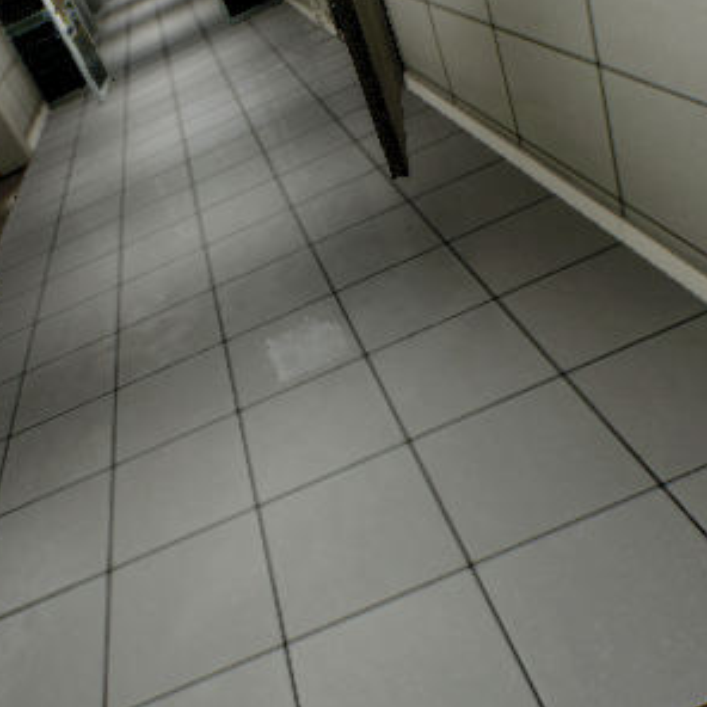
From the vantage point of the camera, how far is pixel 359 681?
1784 millimetres

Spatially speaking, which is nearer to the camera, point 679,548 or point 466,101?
point 679,548

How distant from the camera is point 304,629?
194cm

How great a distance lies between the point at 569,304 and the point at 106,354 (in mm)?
2021

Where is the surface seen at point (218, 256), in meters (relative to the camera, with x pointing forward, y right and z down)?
(3.82, -0.70, -0.50)

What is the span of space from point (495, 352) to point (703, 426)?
68 centimetres

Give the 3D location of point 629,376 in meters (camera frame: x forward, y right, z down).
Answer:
(2.26, 0.77, 0.06)

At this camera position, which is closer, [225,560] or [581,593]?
[581,593]

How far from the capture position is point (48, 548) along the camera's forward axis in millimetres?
2494

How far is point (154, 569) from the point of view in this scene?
226 cm

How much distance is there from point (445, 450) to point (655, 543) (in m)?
0.63

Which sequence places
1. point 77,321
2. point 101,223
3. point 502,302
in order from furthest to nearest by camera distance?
point 101,223 > point 77,321 > point 502,302

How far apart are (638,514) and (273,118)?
4145 millimetres

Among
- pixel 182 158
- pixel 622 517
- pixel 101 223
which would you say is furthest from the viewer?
pixel 182 158

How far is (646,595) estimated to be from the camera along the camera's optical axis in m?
1.74

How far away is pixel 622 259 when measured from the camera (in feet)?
8.85

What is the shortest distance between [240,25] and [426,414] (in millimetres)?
7256

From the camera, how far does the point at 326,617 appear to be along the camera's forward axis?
1.95 m

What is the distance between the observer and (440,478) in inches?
86.0

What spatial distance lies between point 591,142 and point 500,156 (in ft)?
3.12

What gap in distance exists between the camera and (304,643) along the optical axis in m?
1.91

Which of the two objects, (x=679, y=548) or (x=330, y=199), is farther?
(x=330, y=199)

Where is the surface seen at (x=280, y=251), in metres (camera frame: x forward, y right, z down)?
(3.62, -0.36, -0.49)
